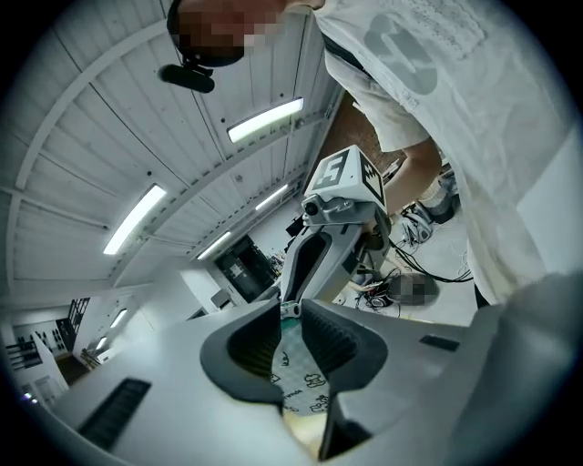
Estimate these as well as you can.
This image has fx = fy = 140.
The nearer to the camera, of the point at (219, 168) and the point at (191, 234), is the point at (219, 168).
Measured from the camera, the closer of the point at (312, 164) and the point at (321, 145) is the point at (321, 145).
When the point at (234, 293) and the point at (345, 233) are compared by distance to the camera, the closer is the point at (345, 233).
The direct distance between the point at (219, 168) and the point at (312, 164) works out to 3.05 m.
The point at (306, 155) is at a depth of 4.12 m.
